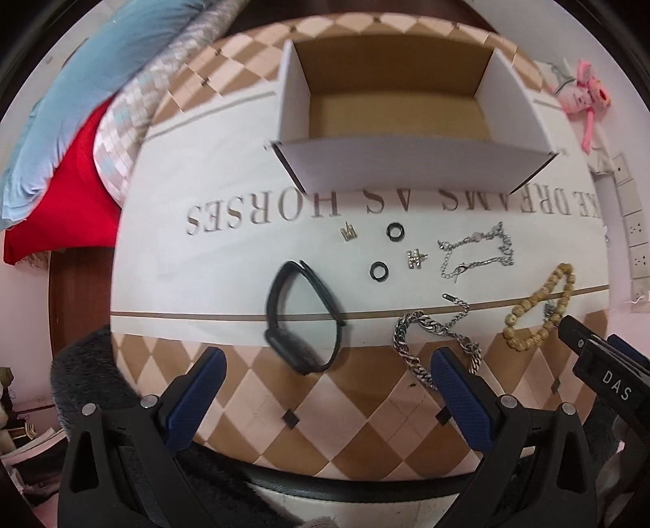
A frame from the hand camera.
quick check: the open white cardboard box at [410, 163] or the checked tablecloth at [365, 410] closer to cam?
open white cardboard box
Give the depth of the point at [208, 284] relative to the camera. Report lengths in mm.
198
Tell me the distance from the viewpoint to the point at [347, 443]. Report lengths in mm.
167
